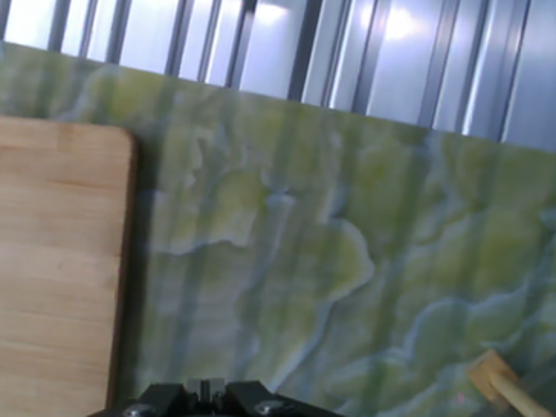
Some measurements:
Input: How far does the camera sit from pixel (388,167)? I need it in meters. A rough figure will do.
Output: 0.42
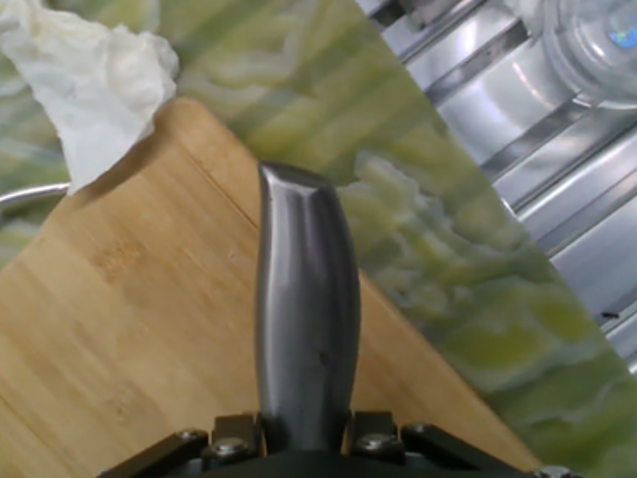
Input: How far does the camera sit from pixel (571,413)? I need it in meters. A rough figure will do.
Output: 0.33
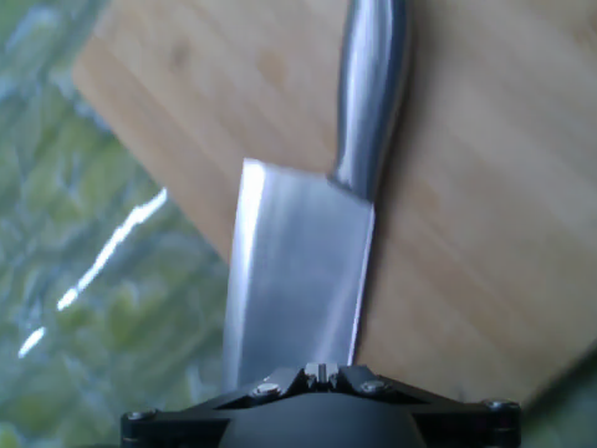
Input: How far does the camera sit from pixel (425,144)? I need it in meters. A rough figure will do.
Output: 0.26
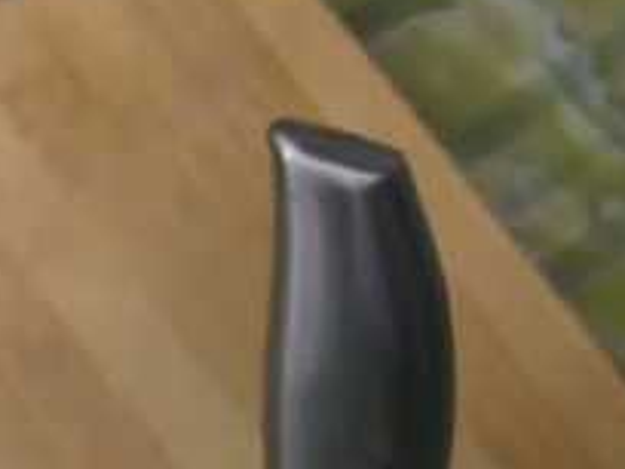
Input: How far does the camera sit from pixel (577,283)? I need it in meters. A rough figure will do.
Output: 0.34
